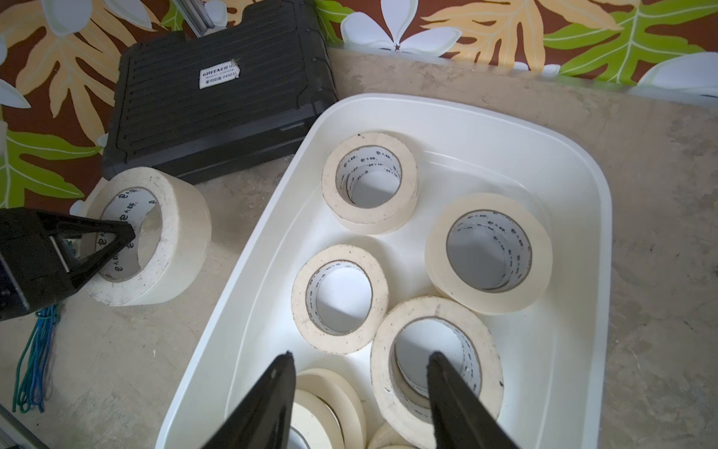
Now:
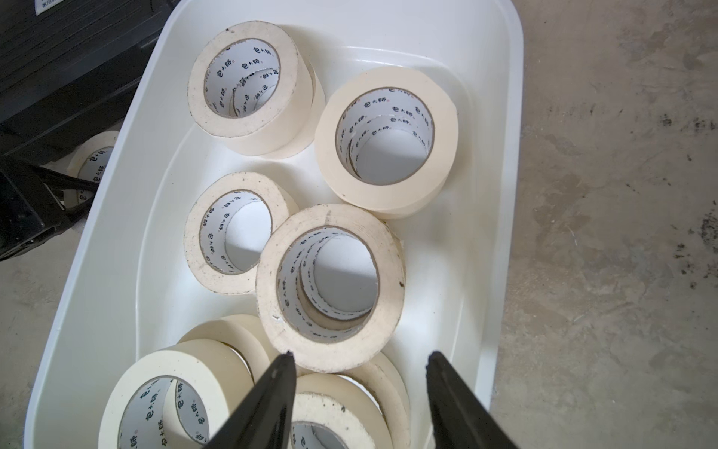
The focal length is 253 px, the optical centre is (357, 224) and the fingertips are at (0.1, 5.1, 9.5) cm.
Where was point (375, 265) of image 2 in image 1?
[477, 360]
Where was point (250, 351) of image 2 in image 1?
[343, 410]
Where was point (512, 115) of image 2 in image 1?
[605, 262]
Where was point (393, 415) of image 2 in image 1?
out of view
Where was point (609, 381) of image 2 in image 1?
out of view
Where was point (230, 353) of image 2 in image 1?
[326, 409]
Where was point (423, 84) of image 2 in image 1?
[523, 214]
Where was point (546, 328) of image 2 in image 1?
[611, 443]
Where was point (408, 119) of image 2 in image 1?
[498, 231]
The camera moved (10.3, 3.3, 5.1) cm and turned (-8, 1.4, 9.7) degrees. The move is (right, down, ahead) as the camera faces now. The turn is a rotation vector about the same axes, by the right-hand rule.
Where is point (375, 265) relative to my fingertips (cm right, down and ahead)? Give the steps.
In image 1: (477, 360)
Lens distortion: small
Corrected for the turn = (477, 360) rotated by (8, -1.4, -9.7) degrees = (480, 297)
Parallax in x = 480 - 375 = 105 px
Pixels from centre = 480 - 357 = 123 px
Depth = (focal length * move right - pixels from centre * move ahead) / parallax = (253 * 10.3 - 123 * 5.1) / 105 = (2605.9 - 627.3) / 105 = 1978.6 / 105 = 18.8 cm
Right of the camera ≈ 1.3 cm
Down from the camera ≈ 2.9 cm
From the fingertips = (right, down, depth) - fingertips = (1.3, 2.9, 18.8) - (0.1, 5.1, 9.5) = (1.2, -2.2, 9.3) cm
Between the fingers? no
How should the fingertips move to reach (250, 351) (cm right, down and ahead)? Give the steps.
In image 1: (343, 410)
Lens distortion: small
Corrected for the turn = (343, 410) rotated by (8, -1.4, -9.7) degrees = (364, 361)
Parallax in x = 364 - 250 = 114 px
Pixels from centre = 364 - 357 = 7 px
Depth = (focal length * move right - pixels from centre * move ahead) / parallax = (253 * 10.3 - 7 * 5.1) / 114 = (2605.9 - 35.7) / 114 = 2570.2 / 114 = 22.5 cm
Right of the camera ≈ -9.5 cm
Down from the camera ≈ 10.6 cm
From the fingertips = (right, down, depth) - fingertips = (-9.5, 10.6, 22.5) - (0.1, 5.1, 9.5) = (-9.6, 5.5, 13.0) cm
Between the fingers? no
